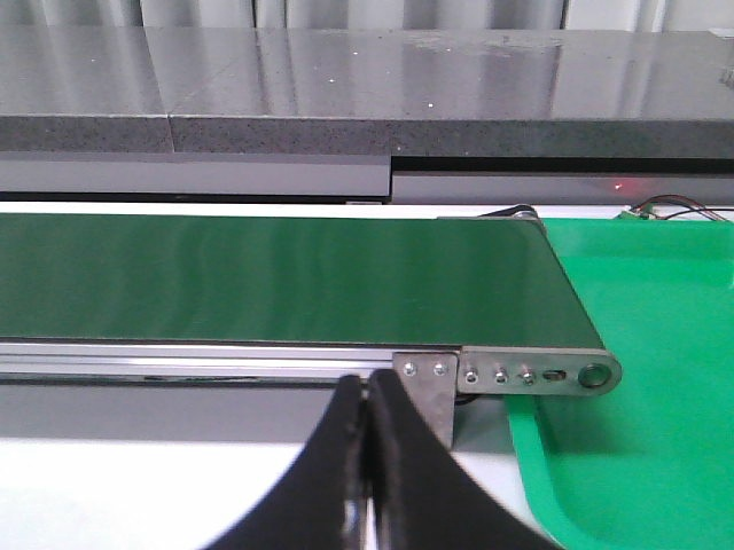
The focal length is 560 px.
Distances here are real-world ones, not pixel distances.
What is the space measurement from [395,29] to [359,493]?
1.129 meters

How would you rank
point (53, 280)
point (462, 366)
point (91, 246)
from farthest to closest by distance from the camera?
point (91, 246) → point (53, 280) → point (462, 366)

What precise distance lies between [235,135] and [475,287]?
0.327 meters

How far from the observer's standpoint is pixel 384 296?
329mm

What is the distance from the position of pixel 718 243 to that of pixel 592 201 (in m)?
0.140

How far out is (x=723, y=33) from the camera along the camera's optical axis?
1.042 m

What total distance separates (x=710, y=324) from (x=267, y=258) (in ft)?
1.063

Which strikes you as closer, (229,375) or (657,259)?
(229,375)

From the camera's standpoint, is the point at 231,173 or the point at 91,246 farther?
the point at 231,173

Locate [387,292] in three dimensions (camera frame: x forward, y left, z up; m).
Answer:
(0.333, -0.014, -0.018)

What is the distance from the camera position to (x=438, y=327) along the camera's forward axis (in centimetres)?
30.4

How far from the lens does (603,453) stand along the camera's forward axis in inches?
12.34

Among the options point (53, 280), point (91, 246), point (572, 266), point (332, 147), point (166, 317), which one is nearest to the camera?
point (166, 317)

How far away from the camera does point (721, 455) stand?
0.312 meters

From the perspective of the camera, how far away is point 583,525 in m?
0.276

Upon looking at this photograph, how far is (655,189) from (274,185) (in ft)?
1.317

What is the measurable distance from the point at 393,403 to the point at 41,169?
23.90 inches

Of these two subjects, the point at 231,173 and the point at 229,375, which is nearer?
the point at 229,375

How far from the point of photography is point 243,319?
1.015ft

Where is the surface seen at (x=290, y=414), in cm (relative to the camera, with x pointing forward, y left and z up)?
(34.4, 4.4, -9.3)

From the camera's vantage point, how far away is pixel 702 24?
107.9cm

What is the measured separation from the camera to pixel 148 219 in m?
0.415

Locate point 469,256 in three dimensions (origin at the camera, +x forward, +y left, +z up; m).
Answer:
(0.372, -0.070, 0.004)
